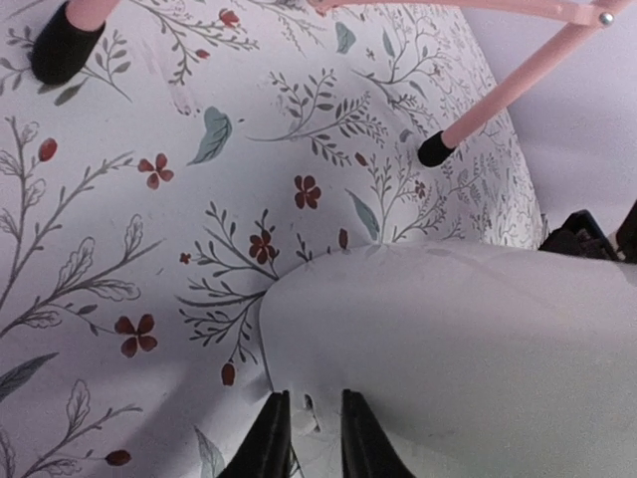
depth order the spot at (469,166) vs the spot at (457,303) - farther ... the spot at (469,166)
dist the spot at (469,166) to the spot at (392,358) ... 26.9 centimeters
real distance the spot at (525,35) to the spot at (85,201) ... 68.5 centimeters
